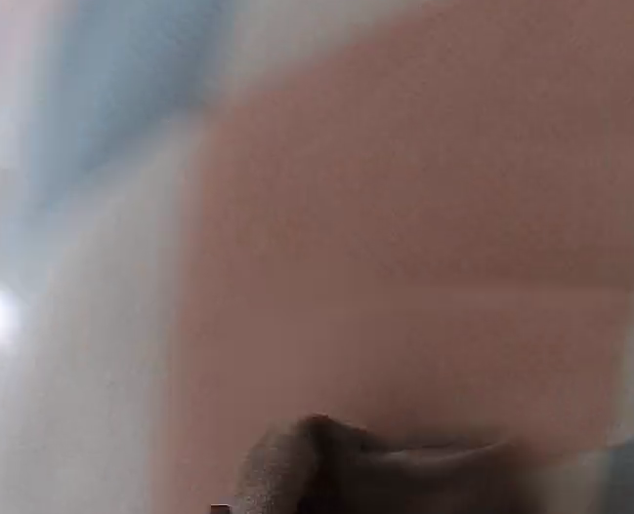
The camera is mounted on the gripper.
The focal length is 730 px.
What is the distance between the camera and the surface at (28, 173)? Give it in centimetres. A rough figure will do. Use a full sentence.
The distance from the camera to the surface at (28, 173) is 33 centimetres.
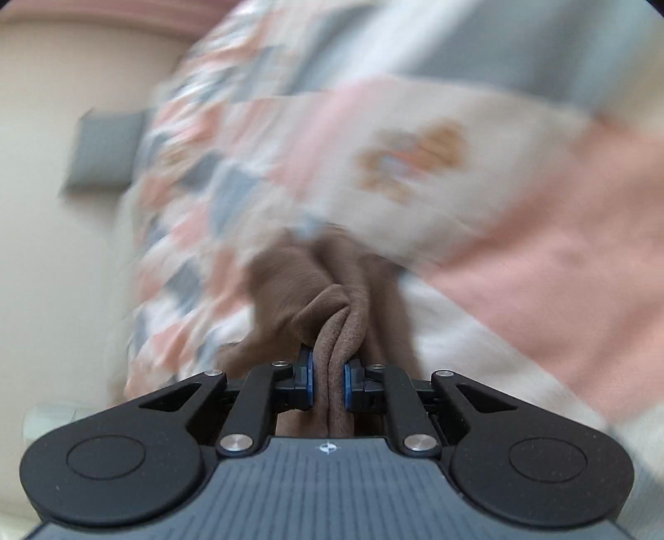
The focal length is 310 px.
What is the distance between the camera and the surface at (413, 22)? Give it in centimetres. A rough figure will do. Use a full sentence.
The distance from the camera to the surface at (413, 22) is 18 centimetres.
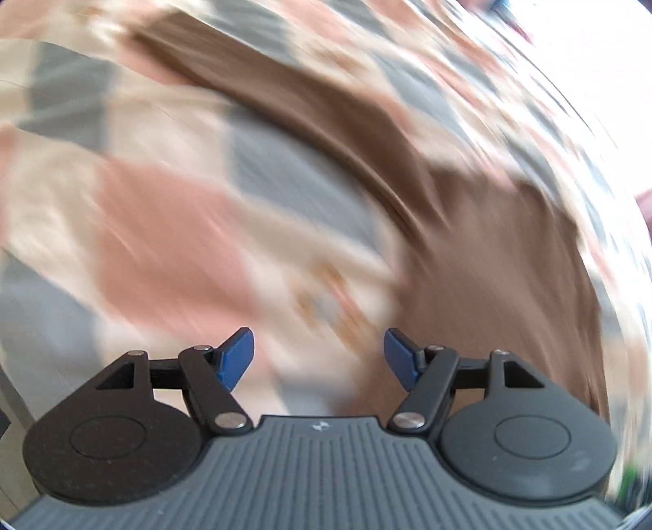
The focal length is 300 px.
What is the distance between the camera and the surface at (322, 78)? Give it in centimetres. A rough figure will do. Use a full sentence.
The distance from the camera to the surface at (322, 78) is 35 centimetres.
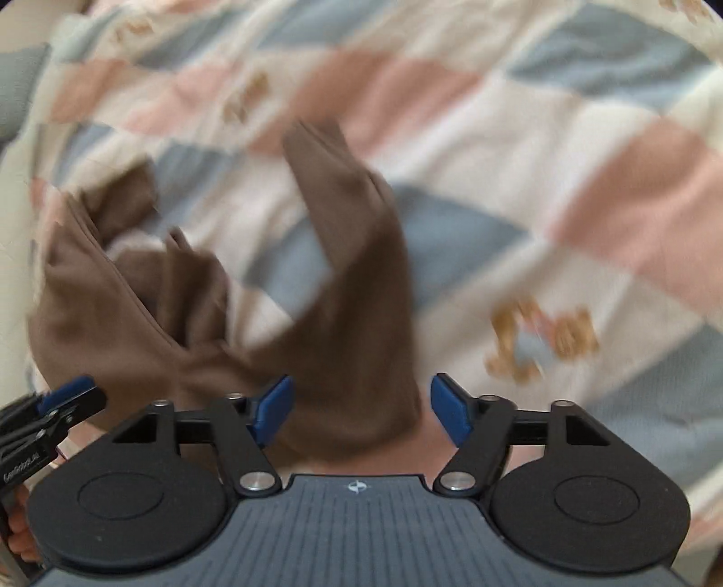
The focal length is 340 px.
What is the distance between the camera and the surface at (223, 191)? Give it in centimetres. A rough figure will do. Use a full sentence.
The distance from the camera to the surface at (223, 191) is 32 centimetres.
